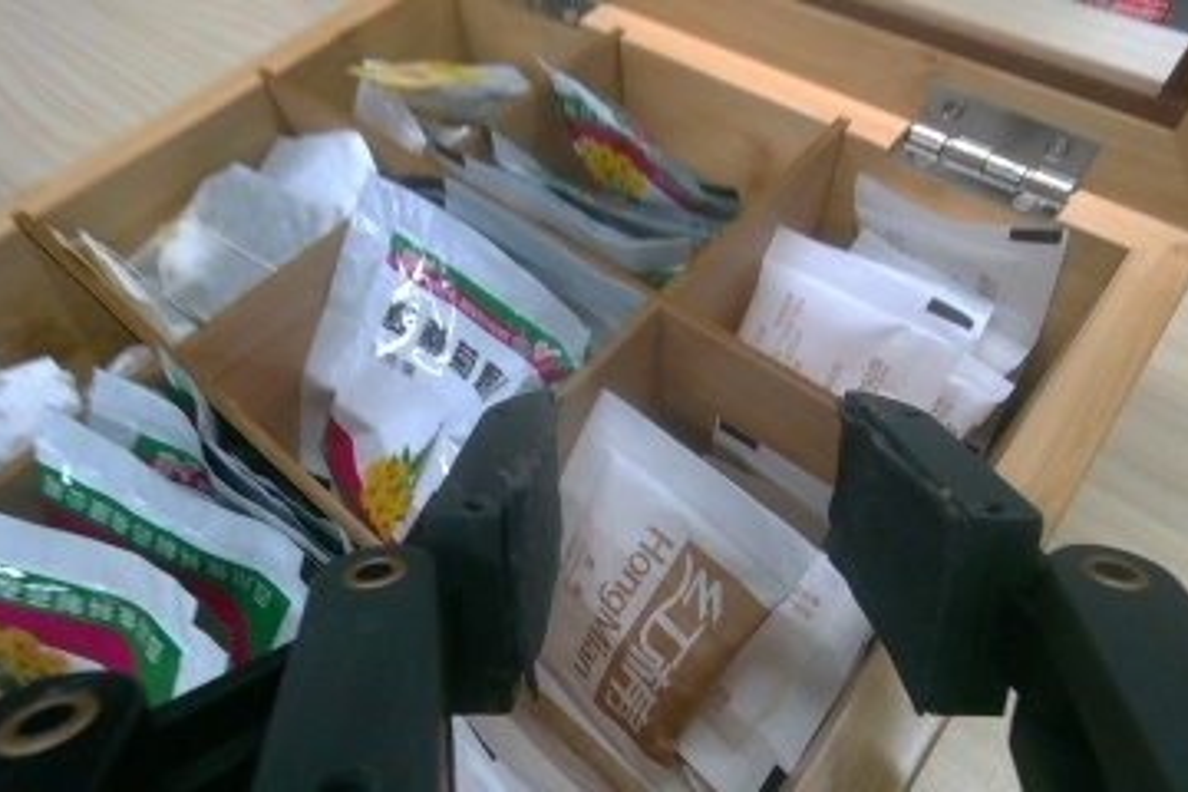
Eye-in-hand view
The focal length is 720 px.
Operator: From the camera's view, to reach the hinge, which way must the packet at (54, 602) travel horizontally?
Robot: right
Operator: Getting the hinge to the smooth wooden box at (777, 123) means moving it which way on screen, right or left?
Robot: left
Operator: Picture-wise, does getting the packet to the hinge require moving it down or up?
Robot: up
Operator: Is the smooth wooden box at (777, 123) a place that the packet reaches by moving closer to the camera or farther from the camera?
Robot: farther
